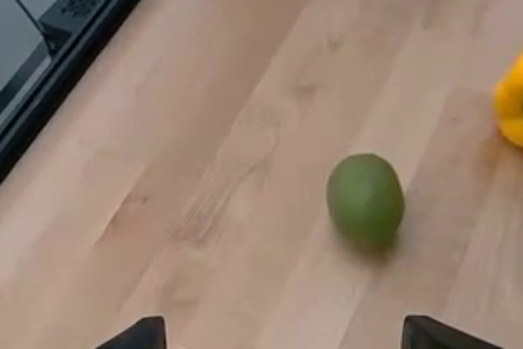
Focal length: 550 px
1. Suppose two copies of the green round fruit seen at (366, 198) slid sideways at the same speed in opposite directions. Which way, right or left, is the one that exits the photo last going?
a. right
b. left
b
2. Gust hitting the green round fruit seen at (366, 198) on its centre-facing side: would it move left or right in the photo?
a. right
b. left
a
